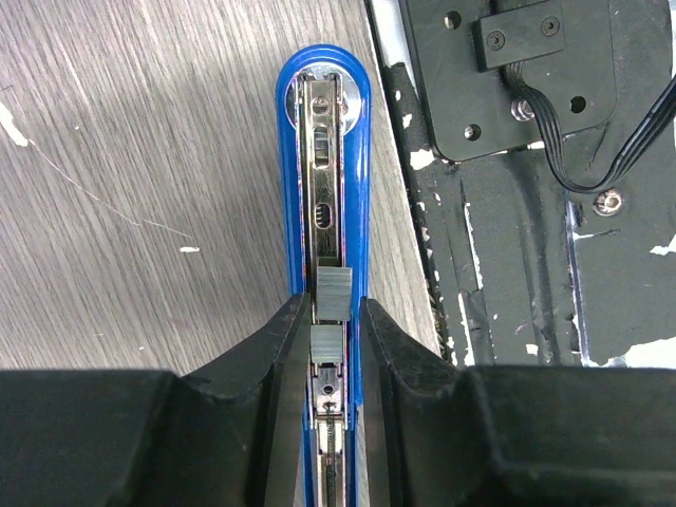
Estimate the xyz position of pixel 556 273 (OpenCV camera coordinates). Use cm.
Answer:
(9.5, 0.8, 18.0)

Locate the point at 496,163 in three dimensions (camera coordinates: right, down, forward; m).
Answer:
(0.065, -0.038, 0.168)

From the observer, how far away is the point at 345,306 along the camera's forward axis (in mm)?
151

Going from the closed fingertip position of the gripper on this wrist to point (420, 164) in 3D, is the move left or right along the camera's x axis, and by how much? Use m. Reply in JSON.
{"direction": "right", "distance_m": 0.036}

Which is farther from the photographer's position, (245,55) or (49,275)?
(49,275)

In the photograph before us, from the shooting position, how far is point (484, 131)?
0.158 m

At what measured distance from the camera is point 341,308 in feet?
0.497

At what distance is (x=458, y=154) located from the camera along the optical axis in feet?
0.525

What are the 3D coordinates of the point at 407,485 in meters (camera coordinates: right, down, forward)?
(0.010, 0.034, 0.060)

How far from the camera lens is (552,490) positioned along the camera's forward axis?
0.096 ft

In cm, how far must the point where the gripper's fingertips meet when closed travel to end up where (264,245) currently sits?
4.7

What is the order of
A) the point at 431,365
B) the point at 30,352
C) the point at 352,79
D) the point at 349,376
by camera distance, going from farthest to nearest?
the point at 30,352, the point at 349,376, the point at 352,79, the point at 431,365

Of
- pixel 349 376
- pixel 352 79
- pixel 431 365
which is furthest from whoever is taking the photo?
pixel 349 376

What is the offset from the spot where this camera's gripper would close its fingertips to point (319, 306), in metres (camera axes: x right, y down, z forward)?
(-0.005, 0.002, 0.002)

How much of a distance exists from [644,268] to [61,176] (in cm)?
25.1

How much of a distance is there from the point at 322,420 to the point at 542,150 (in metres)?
0.141

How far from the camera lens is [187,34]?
158mm

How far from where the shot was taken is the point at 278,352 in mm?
90

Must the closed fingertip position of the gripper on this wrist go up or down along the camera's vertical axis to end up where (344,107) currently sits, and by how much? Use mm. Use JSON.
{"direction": "up", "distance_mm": 68}

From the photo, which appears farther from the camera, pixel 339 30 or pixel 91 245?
pixel 91 245

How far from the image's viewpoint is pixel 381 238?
178mm

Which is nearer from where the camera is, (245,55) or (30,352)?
(245,55)

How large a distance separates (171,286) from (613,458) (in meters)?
0.180

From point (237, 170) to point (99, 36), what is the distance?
0.235 ft

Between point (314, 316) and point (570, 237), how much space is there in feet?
0.373

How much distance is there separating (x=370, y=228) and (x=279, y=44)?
8.1 cm

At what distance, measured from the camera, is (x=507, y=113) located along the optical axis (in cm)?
15.7
